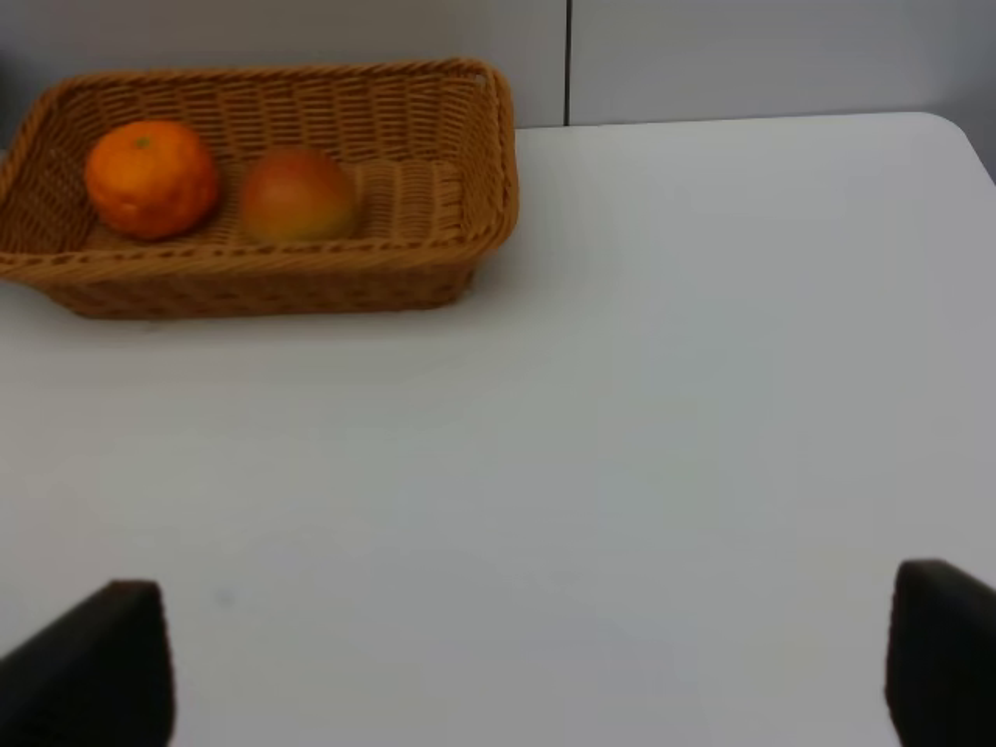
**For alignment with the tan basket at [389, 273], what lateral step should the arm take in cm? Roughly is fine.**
left 6 cm

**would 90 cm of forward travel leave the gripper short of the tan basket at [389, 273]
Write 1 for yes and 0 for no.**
0

